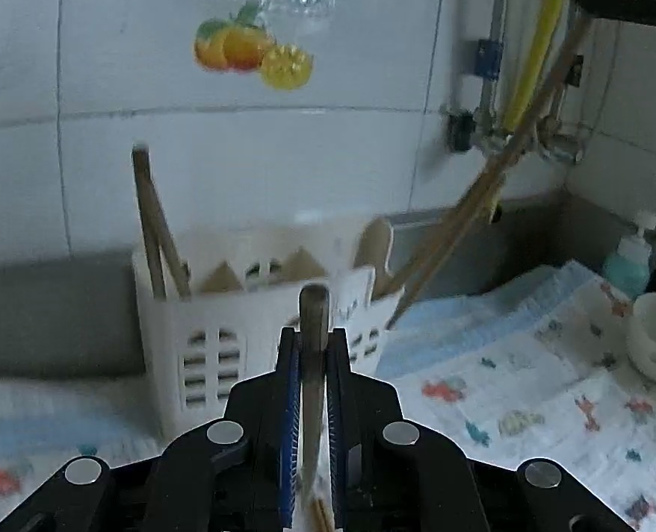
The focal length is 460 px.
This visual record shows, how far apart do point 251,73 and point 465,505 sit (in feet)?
1.080

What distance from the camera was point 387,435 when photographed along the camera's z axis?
8.2cm

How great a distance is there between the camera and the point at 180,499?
0.212ft

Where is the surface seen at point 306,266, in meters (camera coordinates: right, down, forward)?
(-0.016, 0.000, 0.345)

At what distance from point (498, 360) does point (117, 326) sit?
36.5 cm

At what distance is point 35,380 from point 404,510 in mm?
342

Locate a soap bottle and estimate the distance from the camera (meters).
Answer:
(632, 258), 0.492 meters

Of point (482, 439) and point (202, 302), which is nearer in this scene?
point (202, 302)

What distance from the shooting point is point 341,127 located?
390 mm

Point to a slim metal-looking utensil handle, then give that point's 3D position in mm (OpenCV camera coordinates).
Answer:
(312, 378), at (-4, 30, 119)

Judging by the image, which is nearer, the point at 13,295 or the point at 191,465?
the point at 191,465

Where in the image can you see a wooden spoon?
[460,220]

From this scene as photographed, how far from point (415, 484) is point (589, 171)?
66.5cm

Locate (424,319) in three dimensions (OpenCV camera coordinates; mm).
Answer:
(106, 60, 500)

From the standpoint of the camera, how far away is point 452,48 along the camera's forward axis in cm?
41.1

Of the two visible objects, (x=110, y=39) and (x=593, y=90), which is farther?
(x=593, y=90)

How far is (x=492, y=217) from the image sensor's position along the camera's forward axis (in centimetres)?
52.9

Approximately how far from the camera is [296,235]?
345mm

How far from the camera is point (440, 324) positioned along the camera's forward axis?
50.0 centimetres

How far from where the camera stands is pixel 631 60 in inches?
19.04

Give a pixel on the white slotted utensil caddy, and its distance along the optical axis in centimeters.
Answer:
(206,341), 26.7 centimeters
